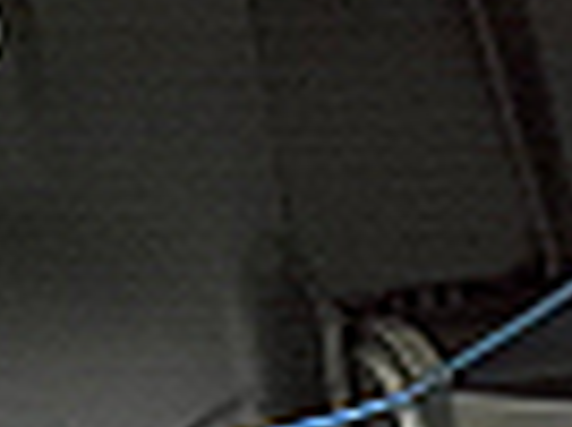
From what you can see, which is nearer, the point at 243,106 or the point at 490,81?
the point at 243,106

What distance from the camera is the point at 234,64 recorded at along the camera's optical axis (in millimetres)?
451

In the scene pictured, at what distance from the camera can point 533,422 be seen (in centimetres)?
31.0

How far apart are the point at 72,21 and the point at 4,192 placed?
0.10m

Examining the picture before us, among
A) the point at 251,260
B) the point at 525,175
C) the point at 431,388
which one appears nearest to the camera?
the point at 431,388

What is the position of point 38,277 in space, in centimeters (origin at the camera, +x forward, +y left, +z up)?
(39.5, 13.0, -3.4)

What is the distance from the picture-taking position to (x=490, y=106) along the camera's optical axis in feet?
1.78

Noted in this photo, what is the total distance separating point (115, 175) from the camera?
0.42 meters

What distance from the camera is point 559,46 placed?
52.9 centimetres

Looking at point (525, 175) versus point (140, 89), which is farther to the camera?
point (525, 175)

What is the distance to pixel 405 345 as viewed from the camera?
0.37 metres

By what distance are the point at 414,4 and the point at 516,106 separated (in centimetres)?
9.7

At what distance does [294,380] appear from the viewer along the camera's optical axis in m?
0.40

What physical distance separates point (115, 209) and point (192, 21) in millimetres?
119

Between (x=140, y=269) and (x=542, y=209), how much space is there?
268mm

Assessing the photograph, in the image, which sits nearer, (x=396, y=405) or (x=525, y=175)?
(x=396, y=405)

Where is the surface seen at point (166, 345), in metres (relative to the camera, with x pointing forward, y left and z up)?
(0.403, 0.063, -0.070)

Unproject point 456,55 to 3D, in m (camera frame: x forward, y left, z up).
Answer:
(0.547, -0.112, 0.105)

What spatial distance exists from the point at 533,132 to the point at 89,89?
0.29m

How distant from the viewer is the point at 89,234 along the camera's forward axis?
40.7 centimetres

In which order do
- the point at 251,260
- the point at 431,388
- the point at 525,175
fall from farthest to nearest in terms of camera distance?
the point at 525,175 > the point at 251,260 > the point at 431,388

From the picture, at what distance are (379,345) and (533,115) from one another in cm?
22.4

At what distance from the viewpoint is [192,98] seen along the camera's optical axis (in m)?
0.44
